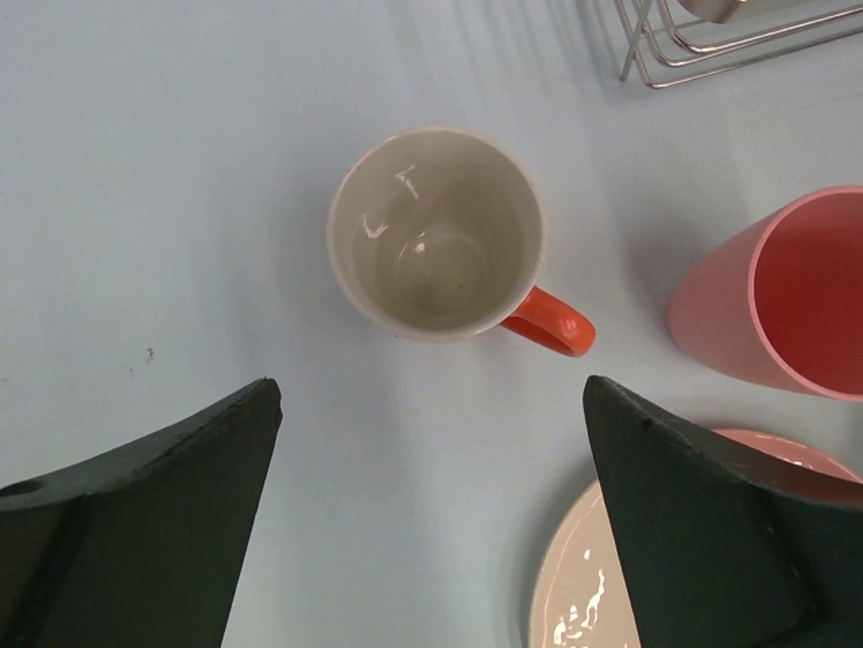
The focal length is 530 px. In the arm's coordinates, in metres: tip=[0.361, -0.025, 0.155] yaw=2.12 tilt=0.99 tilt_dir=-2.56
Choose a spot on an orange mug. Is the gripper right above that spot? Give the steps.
Orange mug: pixel (438, 234)
Spot straight below the gripper: (444, 389)
Error right in the image ~ -0.002 m
Error up in the image ~ 0.085 m
Image right, in the arm's axes = (cos(yaw), sin(yaw)) = (cos(2.12), sin(2.12)) = (-0.522, 0.853)
Image up, in the arm's axes = (-sin(yaw), cos(yaw)) = (-0.853, -0.522)
Move = error right * image right + error up * image up = -0.002 * (-0.522, 0.853) + 0.085 * (-0.853, -0.522) = (-0.071, -0.046) m
Target = tip + move = (0.361, -0.025) + (-0.071, -0.046) = (0.290, -0.071) m
Distance to move = sqrt((-0.071)**2 + (-0.046)**2) = 0.085 m
Lined up (within 0.02 m)? 0.085 >= 0.02, so no
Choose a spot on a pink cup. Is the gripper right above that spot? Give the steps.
Pink cup: pixel (789, 304)
Spot straight below the gripper: (444, 389)
Error right in the image ~ 0.175 m
Error up in the image ~ 0.041 m
Image right, in the arm's axes = (cos(yaw), sin(yaw)) = (cos(2.12), sin(2.12)) = (-0.522, 0.853)
Image up, in the arm's axes = (-sin(yaw), cos(yaw)) = (-0.853, -0.522)
Move = error right * image right + error up * image up = 0.175 * (-0.522, 0.853) + 0.041 * (-0.853, -0.522) = (-0.126, 0.128) m
Target = tip + move = (0.361, -0.025) + (-0.126, 0.128) = (0.235, 0.103) m
Distance to move = sqrt((-0.126)**2 + 0.128**2) = 0.180 m
Lined up (within 0.02 m)? 0.180 >= 0.02, so no
